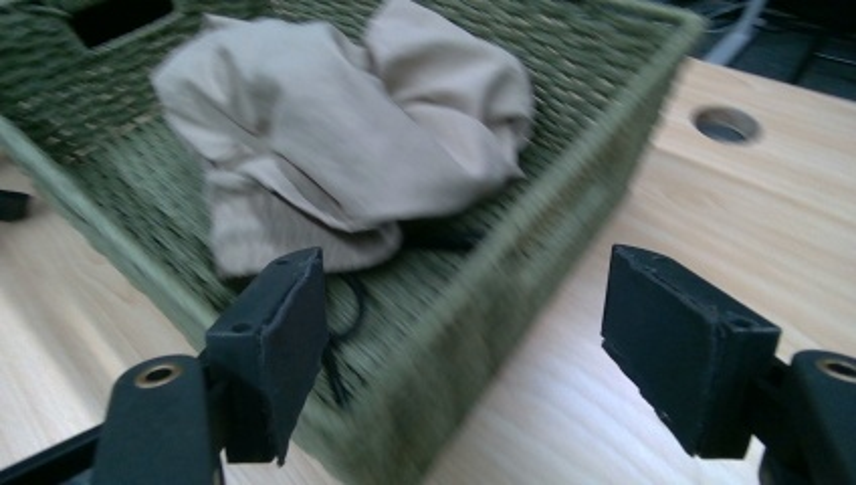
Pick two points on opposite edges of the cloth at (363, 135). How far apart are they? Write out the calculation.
Real size ≈ 21.5 cm
Edge pixels: (193, 151), (529, 120)
Size in pixels = √((529 - 193)² + (151 - 120)²) = 337 px
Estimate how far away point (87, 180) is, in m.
0.34
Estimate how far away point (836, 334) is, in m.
0.23
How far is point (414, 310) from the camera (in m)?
0.26
